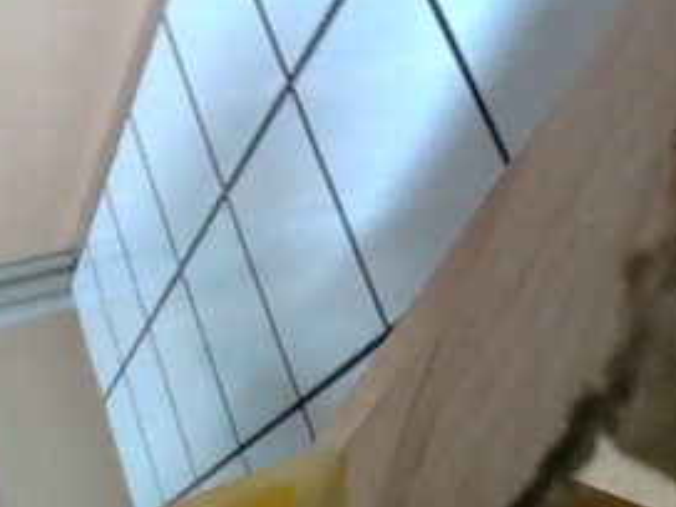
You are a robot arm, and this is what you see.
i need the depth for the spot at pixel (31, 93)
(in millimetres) ~584mm
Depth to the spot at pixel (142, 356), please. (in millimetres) ~652mm
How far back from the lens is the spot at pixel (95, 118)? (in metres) ~0.638m
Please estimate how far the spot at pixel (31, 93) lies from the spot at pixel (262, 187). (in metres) ~0.238m
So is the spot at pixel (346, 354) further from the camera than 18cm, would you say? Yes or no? yes
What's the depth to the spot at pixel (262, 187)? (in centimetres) ~41.2cm
